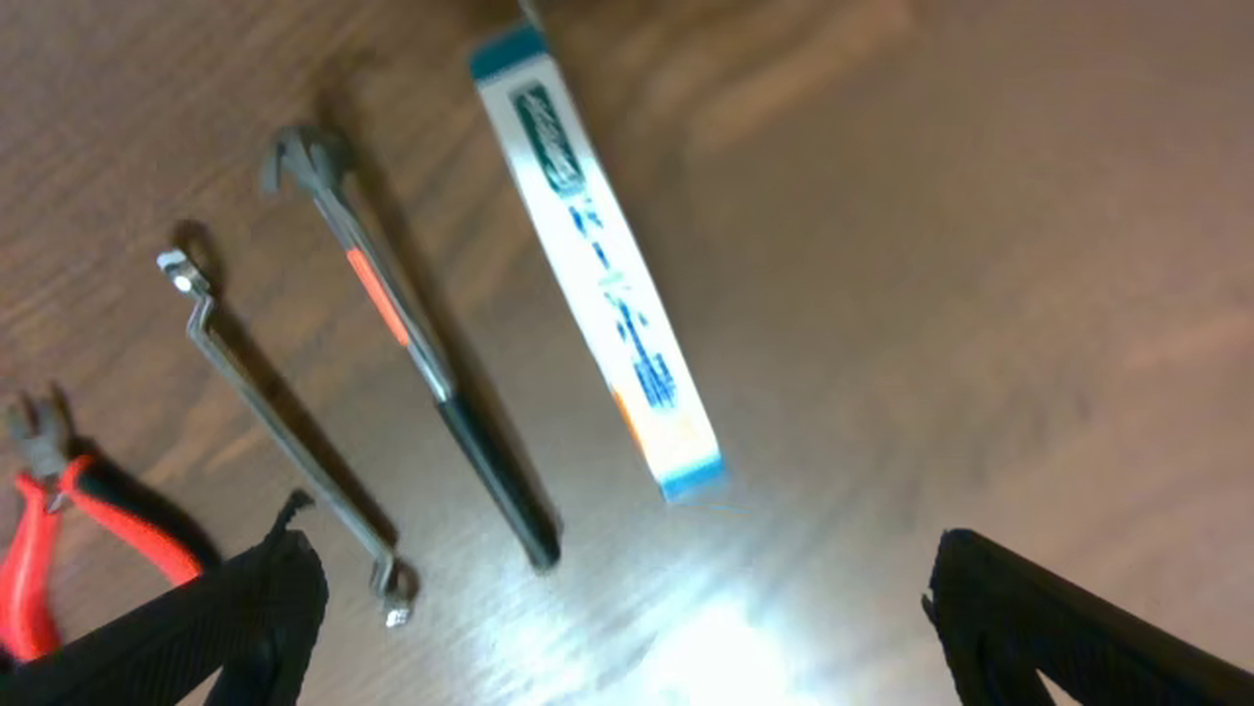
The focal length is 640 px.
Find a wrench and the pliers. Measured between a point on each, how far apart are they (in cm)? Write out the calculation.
Wrench: at (394, 587), depth ≈ 25.5 cm
Pliers: at (67, 477), depth ≈ 23.4 cm
Difference across the image ≈ 12.4 cm
Depth difference = 25.5 − 23.4 = 2.1 cm
Straight-line distance = √(difference across the image² + depth difference²) = √(12.4² + 2.1²) = 12.6 cm
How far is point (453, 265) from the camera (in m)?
0.237
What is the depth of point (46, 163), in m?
0.224
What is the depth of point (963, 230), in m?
0.245
